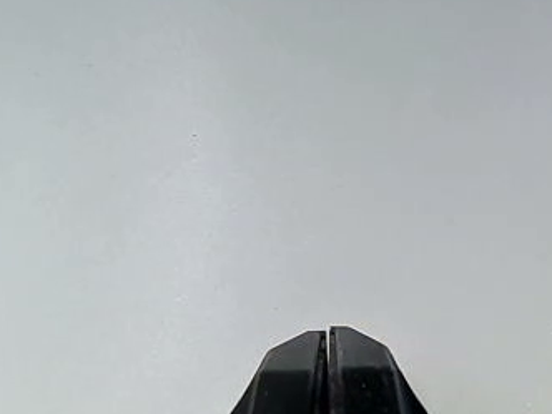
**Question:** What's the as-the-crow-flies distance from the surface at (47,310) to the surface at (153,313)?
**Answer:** 3 cm

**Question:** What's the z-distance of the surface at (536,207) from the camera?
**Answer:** 14 cm

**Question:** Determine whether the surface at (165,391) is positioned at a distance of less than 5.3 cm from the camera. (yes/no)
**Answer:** no

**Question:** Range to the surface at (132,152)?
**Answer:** 18 cm

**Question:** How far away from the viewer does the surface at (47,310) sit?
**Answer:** 13 cm

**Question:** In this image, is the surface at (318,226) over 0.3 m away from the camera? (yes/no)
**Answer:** no

